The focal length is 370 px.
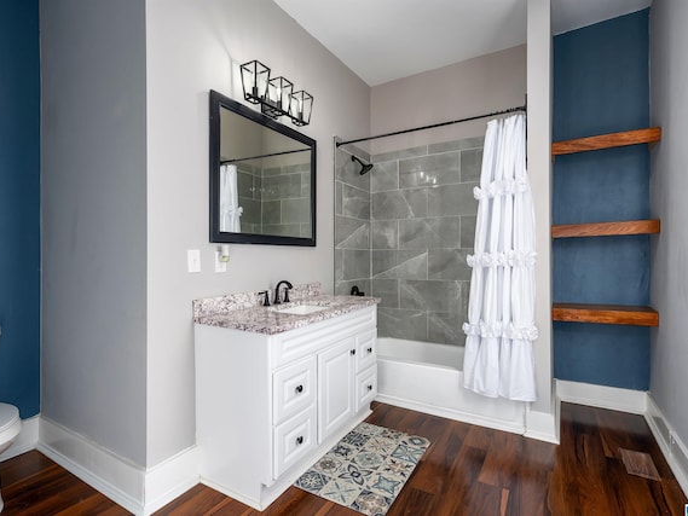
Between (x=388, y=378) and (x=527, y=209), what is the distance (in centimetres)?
153

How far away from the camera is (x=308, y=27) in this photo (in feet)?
9.10

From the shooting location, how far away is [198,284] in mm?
1916

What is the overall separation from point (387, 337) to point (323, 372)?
1712 millimetres

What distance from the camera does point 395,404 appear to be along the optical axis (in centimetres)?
281

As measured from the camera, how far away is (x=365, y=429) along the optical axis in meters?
2.44

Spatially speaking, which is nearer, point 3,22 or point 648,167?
point 3,22

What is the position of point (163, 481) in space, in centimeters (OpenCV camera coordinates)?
(-85, 105, 172)

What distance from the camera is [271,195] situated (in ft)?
7.91

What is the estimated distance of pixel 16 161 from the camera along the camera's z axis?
2077 mm

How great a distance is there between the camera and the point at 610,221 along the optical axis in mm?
2863

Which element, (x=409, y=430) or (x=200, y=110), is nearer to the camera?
(x=200, y=110)

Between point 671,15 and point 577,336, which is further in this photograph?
point 577,336

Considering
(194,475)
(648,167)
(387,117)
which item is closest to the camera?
(194,475)

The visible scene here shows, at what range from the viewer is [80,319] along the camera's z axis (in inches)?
77.7

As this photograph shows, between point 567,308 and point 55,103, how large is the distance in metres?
3.48

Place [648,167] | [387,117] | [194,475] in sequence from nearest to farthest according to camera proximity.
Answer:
[194,475] < [648,167] < [387,117]

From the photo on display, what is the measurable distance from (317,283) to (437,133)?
1.79 metres

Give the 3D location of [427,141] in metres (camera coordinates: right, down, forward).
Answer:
(0.76, -1.07, 3.48)

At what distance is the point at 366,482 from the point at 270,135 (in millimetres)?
2058

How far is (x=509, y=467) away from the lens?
6.72ft

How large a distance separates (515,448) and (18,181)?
329cm

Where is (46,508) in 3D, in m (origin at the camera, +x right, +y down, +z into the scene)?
(-1.37, 1.15, 1.66)
